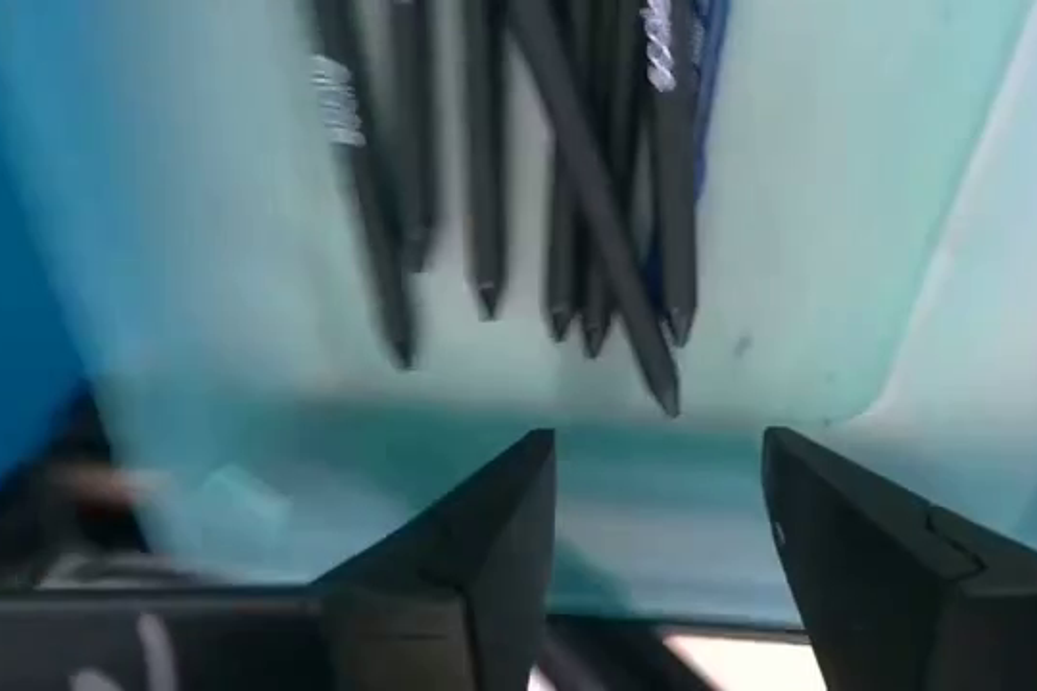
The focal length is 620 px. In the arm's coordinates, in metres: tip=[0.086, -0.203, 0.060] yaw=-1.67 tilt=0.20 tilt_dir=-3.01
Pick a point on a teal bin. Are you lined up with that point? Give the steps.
Teal bin: at (957, 212)
Spot straight below the gripper: (635, 305)
Gap right in the image ≈ 0.083 m
Gap up in the image ≈ 0.021 m
Image right, in the arm's axes = (cos(yaw), sin(yaw)) = (cos(-1.67), sin(-1.67)) = (-0.099, -0.995)
Image up, in the arm's axes = (-sin(yaw), cos(yaw)) = (0.995, -0.099)
Move = gap right × image right + gap up × image up = 0.083 × (-0.099, -0.995) + 0.021 × (0.995, -0.099) = (0.013, -0.085) m
New position = tip + move = (0.086, -0.203) + (0.013, -0.085) = (0.099, -0.288) m
Distance to move = √(0.013² + (-0.085)²) = 0.086 m
Lined up (within 0.02 m)? 0.086 ≥ 0.02, so no
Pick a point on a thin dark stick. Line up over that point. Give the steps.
Thin dark stick: at (552, 54)
Spot straight below the gripper: (635, 305)
Gap right in the image ≈ -0.018 m
Gap up in the image ≈ 0.060 m
Image right, in the arm's axes = (cos(yaw), sin(yaw)) = (cos(-1.67), sin(-1.67)) = (-0.099, -0.995)
Image up, in the arm's axes = (-sin(yaw), cos(yaw)) = (0.995, -0.099)
Move = gap right × image right + gap up × image up = -0.018 × (-0.099, -0.995) + 0.060 × (0.995, -0.099) = (0.061, 0.012) m
New position = tip + move = (0.086, -0.203) + (0.061, 0.012) = (0.147, -0.191) m
Distance to move = √(0.061² + 0.012²) = 0.062 m
Lined up before moving (within 0.02 m)? 0.062 ≥ 0.02, so no
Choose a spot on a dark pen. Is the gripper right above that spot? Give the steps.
Dark pen: at (338, 77)
Spot straight below the gripper: (635, 305)
Gap right in the image ≈ -0.067 m
Gap up in the image ≈ 0.055 m
Image right, in the arm's axes = (cos(yaw), sin(yaw)) = (cos(-1.67), sin(-1.67)) = (-0.099, -0.995)
Image up, in the arm's axes = (-sin(yaw), cos(yaw)) = (0.995, -0.099)
Move = gap right × image right + gap up × image up = -0.067 × (-0.099, -0.995) + 0.055 × (0.995, -0.099) = (0.061, 0.061) m
New position = tip + move = (0.086, -0.203) + (0.061, 0.061) = (0.147, -0.142) m
Distance to move = √(0.061² + 0.061²) = 0.086 m
Lined up (within 0.02 m)? 0.086 ≥ 0.02, so no
